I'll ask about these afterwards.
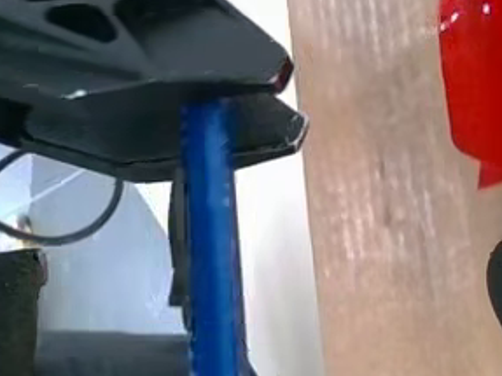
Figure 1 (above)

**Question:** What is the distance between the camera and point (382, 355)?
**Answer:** 14 cm

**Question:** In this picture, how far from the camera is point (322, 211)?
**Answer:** 16 cm

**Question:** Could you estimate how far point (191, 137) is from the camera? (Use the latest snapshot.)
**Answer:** 10 cm

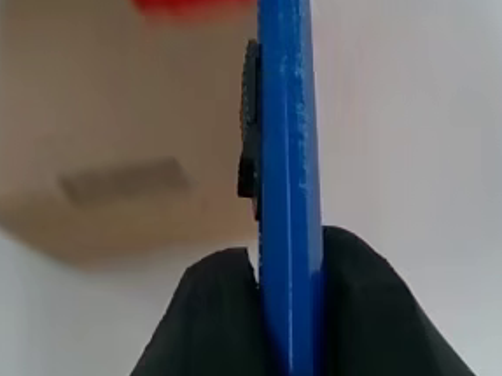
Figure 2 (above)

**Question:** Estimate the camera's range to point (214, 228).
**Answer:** 21 cm

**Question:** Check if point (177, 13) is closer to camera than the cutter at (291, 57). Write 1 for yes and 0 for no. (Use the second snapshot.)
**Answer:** 0

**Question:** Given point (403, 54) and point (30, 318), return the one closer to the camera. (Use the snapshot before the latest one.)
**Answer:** Point (30, 318)

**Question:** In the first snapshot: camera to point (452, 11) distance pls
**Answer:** 13 cm

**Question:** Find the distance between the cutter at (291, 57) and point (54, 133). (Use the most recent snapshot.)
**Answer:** 12 cm

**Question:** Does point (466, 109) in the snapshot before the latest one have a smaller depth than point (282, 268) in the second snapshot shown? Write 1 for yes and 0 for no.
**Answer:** 0

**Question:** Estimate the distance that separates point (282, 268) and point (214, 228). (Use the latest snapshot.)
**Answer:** 14 cm

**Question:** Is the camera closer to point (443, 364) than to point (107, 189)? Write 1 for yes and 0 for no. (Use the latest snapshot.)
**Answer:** 1

